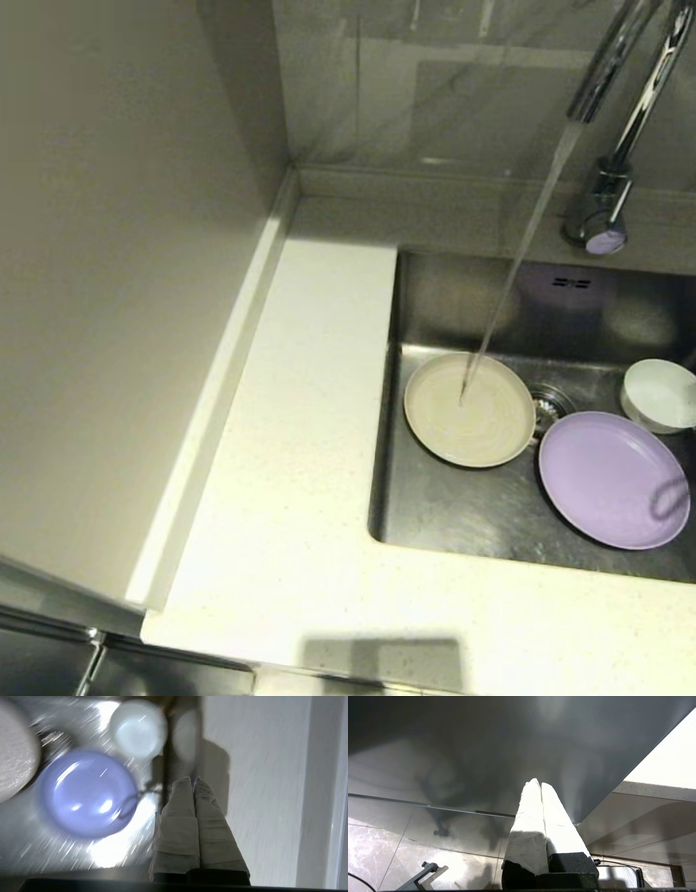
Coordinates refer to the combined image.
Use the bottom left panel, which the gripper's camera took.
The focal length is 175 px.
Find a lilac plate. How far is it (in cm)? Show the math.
Position in the image: (87, 792)
Endpoints: (44, 774), (133, 814)
Size in the image = sqrt((133 - 44)**2 + (814 - 774)**2) = 98 px
Physical size ~ 20.0 cm
Depth = focal length * physical size / size in the image = 175 * 20.0 / 98 = 35.7 cm
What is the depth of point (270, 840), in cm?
25.8
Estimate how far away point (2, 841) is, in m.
0.361
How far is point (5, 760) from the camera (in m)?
0.339
